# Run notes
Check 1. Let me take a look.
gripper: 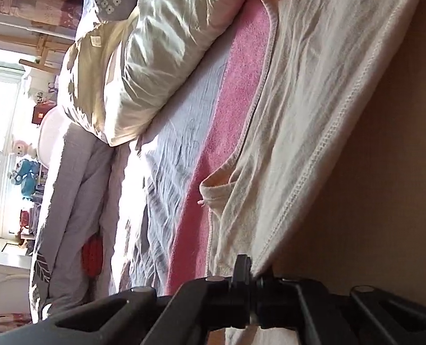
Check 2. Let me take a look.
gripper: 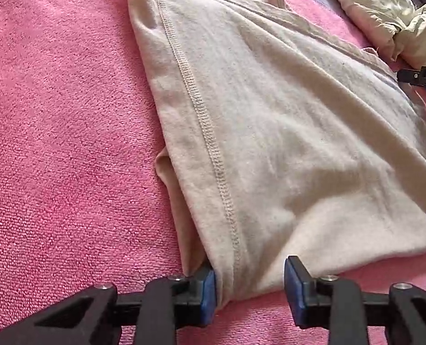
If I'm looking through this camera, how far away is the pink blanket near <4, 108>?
Depth: 0.133 m.
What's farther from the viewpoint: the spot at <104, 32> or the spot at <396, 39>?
the spot at <396, 39>
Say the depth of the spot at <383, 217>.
The spot at <383, 217> sits about 0.227 m away.
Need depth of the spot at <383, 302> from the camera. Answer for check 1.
0.079 m from the camera.
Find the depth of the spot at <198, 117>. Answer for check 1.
Roughly 0.323 m from the viewpoint.
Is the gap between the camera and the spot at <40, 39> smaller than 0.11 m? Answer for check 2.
no
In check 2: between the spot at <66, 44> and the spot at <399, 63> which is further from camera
It would be the spot at <399, 63>.
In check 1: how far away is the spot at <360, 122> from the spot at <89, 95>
About 0.646 m.
